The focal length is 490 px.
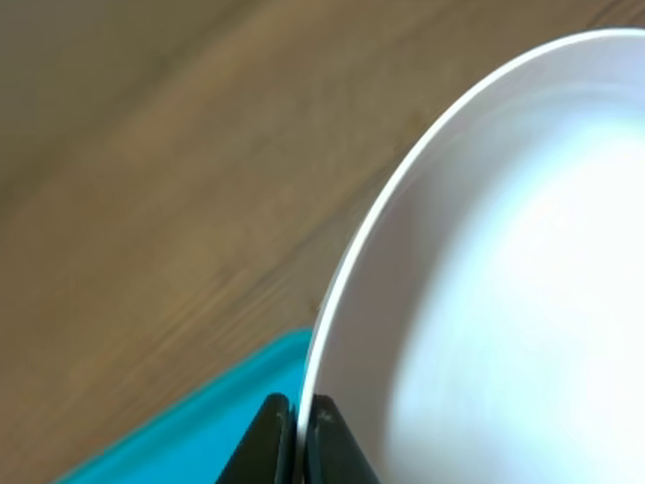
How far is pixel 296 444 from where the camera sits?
8.2 cm

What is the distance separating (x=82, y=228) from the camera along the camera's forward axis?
0.462 meters

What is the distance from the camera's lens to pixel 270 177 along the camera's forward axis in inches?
15.49

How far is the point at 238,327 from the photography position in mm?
347

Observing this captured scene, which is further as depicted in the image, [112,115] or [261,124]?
[112,115]

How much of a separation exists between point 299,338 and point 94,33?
347 millimetres

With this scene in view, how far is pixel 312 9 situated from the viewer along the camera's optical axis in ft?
1.499

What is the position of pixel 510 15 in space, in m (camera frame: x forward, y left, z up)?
(0.365, -0.137, 0.166)

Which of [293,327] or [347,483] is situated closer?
[347,483]

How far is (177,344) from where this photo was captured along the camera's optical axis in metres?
0.363

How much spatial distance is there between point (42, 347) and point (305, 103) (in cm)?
31.2

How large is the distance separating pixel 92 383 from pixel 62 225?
0.180m

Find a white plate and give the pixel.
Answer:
(568, 275)

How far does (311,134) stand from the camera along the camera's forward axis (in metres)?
0.395

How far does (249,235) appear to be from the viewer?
0.377m

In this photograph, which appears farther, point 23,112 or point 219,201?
point 23,112

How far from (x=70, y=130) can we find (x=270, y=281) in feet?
1.027

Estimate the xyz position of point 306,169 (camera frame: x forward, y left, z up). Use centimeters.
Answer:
(38.1, 1.3, 5.6)
